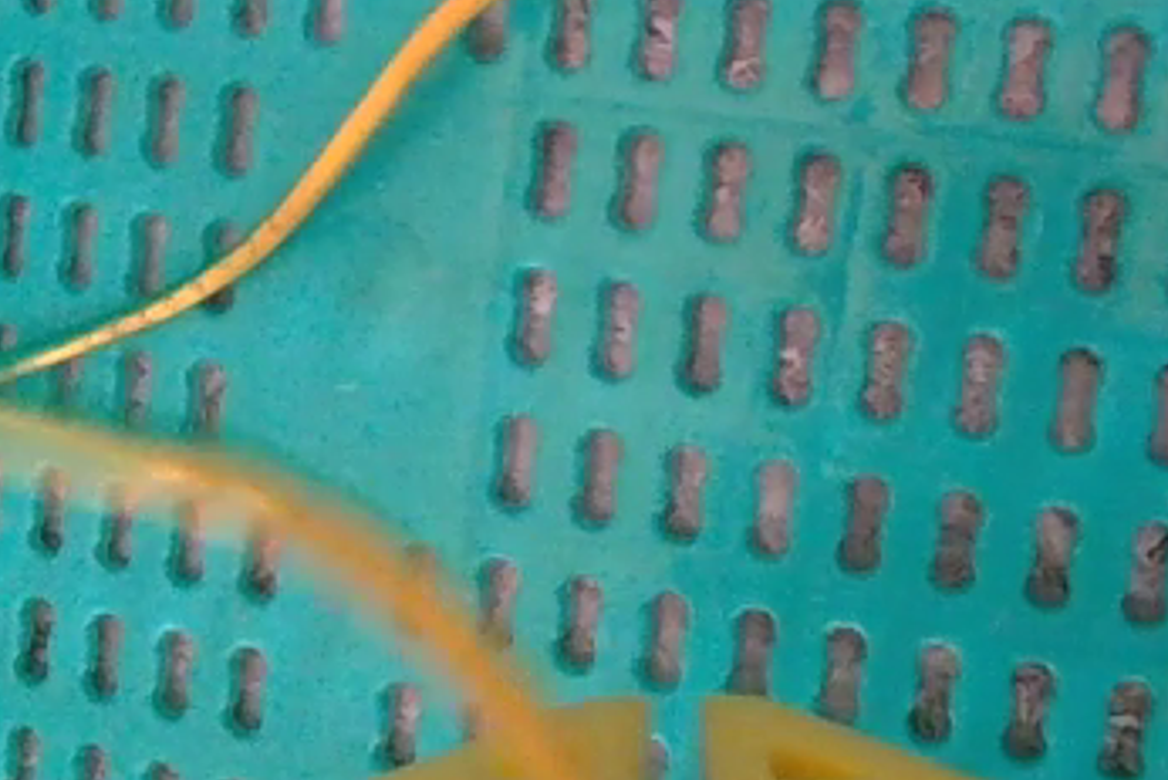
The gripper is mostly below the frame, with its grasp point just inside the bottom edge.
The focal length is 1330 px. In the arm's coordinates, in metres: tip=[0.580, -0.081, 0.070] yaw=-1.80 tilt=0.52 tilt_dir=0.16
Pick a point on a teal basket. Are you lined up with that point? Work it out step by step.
Teal basket: pixel (1048, 285)
Where the gripper would land: (755, 643)
Error right in the picture ~ 0.028 m
Error up in the picture ~ 0.035 m
Picture right, in the arm's axes = (cos(yaw), sin(yaw)) = (cos(-1.80), sin(-1.80)) = (-0.227, -0.974)
Picture up, in the arm's axes = (-sin(yaw), cos(yaw)) = (0.974, -0.227)
Move = error right * picture right + error up * picture up = 0.028 * (-0.227, -0.974) + 0.035 * (0.974, -0.227) = (0.028, -0.035) m
New position = tip + move = (0.580, -0.081) + (0.028, -0.035) = (0.608, -0.116) m
Distance to move = sqrt(0.028**2 + (-0.035)**2) = 0.045 m
Lined up (within 0.02 m)? 0.045 >= 0.02, so no
